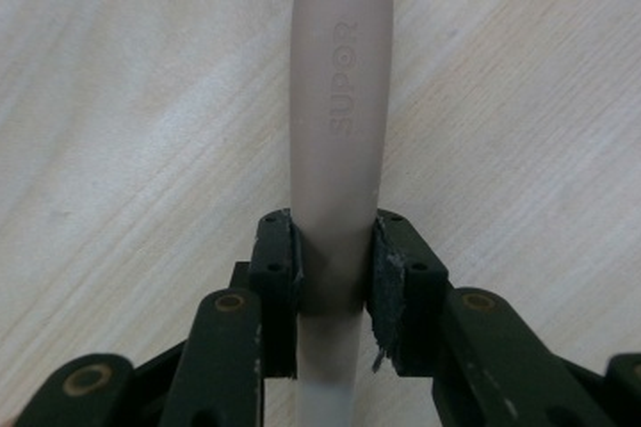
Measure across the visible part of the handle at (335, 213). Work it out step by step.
Physical size ≈ 1.9 cm
Edges: (292, 213), (376, 213)
Apparent size = 376 - 292 = 84 px
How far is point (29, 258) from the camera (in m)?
0.119
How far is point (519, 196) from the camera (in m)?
0.119
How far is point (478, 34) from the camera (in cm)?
11.1
